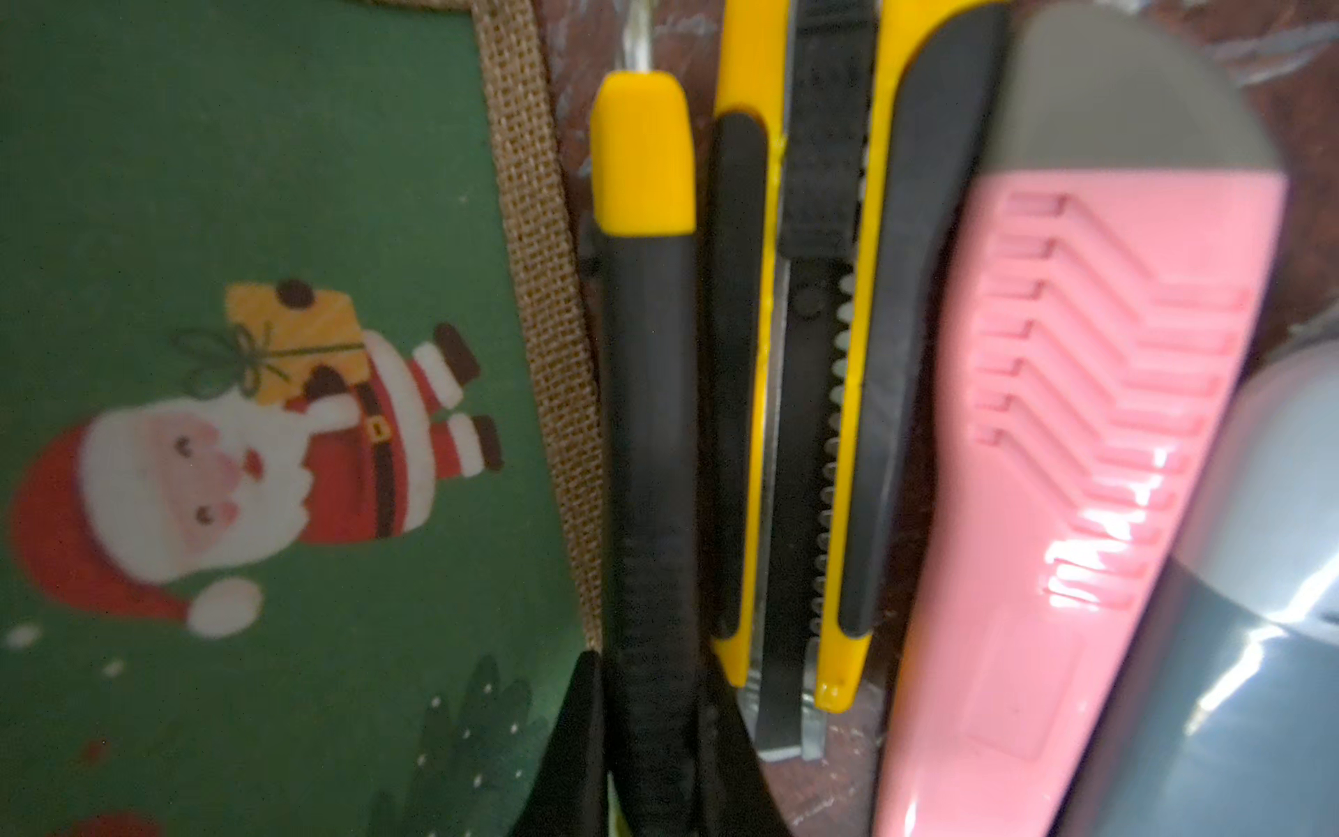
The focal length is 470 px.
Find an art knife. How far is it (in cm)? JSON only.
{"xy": [646, 363], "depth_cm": 6.6}
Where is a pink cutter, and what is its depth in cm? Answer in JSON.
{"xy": [1086, 434], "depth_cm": 6.6}
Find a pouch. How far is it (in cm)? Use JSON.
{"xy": [290, 217], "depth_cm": 7.5}
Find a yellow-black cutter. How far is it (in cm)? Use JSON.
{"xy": [797, 363], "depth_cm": 7.7}
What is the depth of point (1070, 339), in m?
0.064
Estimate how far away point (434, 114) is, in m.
0.090
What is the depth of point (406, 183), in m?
0.089
